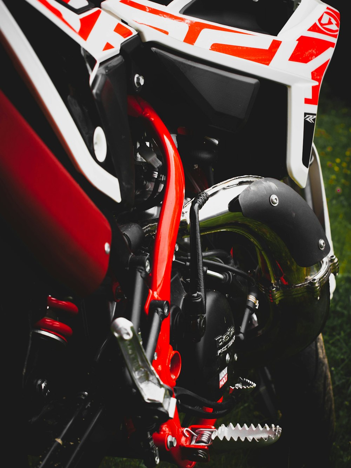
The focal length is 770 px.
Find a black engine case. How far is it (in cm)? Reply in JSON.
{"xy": [210, 352], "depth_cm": 116.7}
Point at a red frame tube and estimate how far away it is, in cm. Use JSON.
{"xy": [164, 261], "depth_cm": 105.6}
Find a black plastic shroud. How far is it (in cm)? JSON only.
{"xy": [285, 218], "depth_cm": 122.0}
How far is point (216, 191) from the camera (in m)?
1.20
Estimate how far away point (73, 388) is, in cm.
112.5
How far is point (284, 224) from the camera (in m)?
1.22
